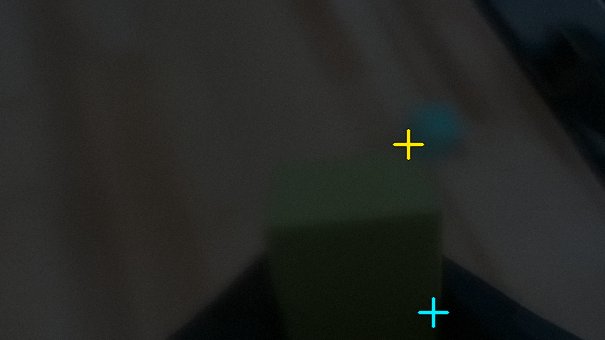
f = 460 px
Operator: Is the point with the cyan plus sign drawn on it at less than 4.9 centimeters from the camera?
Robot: no
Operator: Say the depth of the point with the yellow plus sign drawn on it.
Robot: approximately 36.7 centimeters
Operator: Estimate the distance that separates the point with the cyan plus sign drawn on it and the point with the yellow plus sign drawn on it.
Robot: approximately 29.5 centimeters
